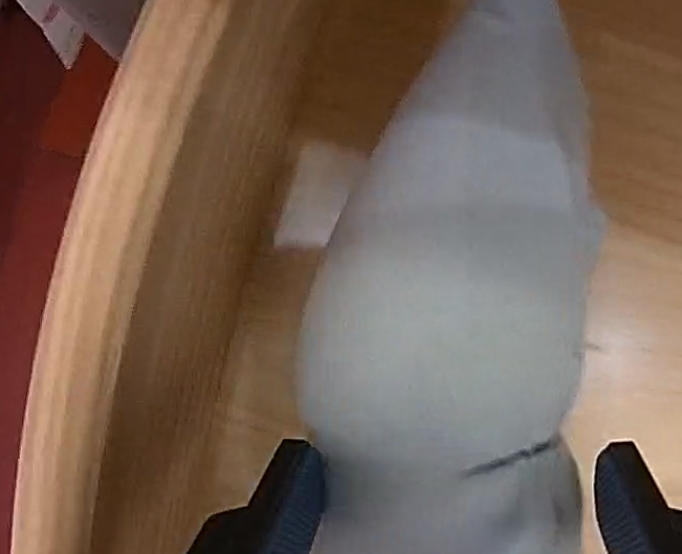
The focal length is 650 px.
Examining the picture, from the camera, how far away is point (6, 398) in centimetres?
50.4

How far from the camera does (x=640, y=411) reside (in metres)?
0.155

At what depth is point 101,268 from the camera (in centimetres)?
9.3

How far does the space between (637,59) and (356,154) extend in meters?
0.082

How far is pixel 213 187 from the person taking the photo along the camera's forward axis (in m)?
0.112

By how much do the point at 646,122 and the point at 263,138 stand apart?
0.102m

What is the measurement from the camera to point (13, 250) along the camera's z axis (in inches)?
19.90

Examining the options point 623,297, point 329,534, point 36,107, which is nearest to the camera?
point 329,534

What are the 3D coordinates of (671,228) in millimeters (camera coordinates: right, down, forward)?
(87, -13, 156)

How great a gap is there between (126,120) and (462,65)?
0.062 metres

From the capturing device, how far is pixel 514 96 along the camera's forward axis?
113mm

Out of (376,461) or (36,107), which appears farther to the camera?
(36,107)

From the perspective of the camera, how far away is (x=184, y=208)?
0.334 ft

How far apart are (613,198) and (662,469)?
76 millimetres

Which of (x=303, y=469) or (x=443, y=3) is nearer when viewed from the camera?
(x=303, y=469)

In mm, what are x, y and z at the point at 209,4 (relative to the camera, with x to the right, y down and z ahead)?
(-22, -42, 93)

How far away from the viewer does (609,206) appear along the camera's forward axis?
157mm

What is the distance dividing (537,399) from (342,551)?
0.047 m

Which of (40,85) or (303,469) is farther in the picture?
(40,85)

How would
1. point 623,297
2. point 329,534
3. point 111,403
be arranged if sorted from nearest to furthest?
point 111,403
point 329,534
point 623,297

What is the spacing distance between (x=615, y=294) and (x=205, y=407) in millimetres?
107

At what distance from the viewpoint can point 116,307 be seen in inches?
3.63

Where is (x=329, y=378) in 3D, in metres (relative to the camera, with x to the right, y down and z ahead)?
(-0.002, 0.018, 0.112)
